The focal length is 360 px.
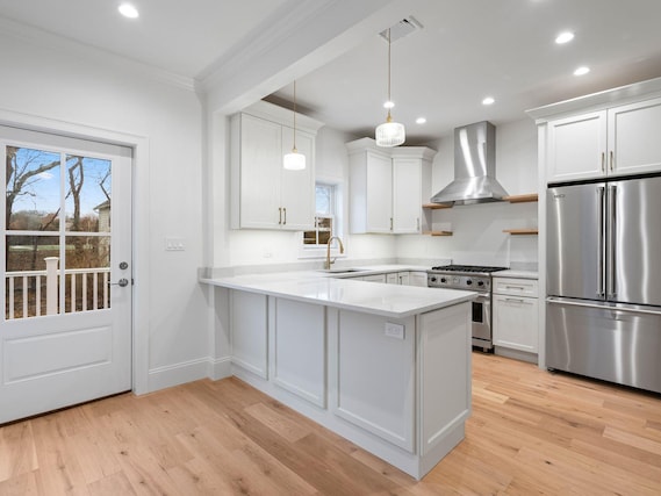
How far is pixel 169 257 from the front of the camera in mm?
3194

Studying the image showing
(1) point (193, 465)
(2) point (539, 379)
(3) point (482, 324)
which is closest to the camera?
(1) point (193, 465)

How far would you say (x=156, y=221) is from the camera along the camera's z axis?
10.2ft

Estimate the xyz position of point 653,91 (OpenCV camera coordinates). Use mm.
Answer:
(2648, -1285, 2880)

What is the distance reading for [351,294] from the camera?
7.83 ft

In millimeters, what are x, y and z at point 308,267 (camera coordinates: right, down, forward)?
(-269, 243, 4398)

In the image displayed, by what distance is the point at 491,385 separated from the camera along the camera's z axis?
3168mm

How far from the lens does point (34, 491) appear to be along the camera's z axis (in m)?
1.84

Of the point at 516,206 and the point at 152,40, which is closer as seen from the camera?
the point at 152,40

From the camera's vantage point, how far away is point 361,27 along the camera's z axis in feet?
6.66

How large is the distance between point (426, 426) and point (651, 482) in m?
1.21

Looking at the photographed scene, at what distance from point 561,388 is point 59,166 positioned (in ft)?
14.8

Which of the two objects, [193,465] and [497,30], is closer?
[193,465]

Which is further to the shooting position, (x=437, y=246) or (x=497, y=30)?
(x=437, y=246)

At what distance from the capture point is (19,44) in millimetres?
2473

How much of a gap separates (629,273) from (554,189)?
960mm

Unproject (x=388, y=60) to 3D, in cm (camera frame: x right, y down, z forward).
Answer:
(48, -154, 291)

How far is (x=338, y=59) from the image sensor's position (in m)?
2.91

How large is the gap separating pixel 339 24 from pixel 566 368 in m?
3.53

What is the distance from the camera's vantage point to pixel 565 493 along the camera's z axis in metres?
1.80

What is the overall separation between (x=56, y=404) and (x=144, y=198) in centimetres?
171

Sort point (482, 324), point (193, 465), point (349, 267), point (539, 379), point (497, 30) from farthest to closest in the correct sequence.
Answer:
point (349, 267) > point (482, 324) > point (539, 379) > point (497, 30) > point (193, 465)

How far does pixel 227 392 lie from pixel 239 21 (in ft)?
9.42
